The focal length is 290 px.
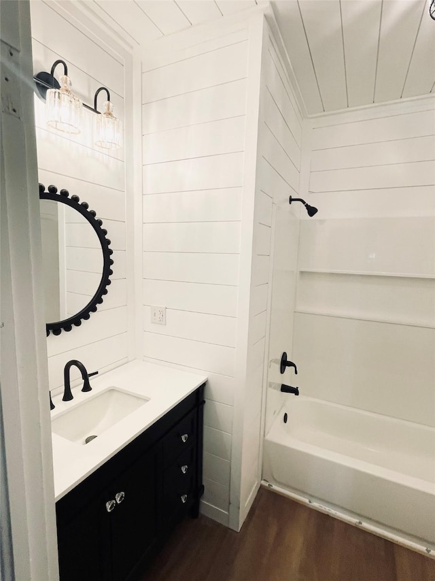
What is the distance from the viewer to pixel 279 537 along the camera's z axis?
1.62 metres

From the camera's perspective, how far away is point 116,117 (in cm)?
157

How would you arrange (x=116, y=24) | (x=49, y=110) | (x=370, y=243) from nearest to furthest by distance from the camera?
(x=49, y=110) → (x=116, y=24) → (x=370, y=243)

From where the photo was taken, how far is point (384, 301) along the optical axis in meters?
2.16

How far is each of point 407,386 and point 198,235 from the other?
1.89m

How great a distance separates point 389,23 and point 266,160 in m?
0.80

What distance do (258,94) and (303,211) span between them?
1168 millimetres

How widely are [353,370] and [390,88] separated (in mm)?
1969

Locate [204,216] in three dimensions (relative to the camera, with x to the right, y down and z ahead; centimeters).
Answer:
(-7, -39, 155)

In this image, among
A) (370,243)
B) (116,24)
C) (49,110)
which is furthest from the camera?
(370,243)

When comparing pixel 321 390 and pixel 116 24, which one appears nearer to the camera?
pixel 116 24

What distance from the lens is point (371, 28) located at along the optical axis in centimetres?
138

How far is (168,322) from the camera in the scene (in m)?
1.72

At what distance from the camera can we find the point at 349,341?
2.28m

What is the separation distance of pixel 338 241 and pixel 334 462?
151 cm

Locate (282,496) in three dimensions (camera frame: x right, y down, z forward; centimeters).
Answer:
(42, 134, 190)

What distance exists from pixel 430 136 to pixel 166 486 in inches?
105

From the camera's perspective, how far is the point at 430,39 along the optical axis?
4.74ft

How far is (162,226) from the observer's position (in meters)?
1.67

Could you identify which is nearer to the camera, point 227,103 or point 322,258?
point 227,103

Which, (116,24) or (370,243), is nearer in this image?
(116,24)

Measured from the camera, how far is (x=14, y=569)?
1.77 ft

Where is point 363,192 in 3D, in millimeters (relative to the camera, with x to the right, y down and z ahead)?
(1095, -729, 2182)
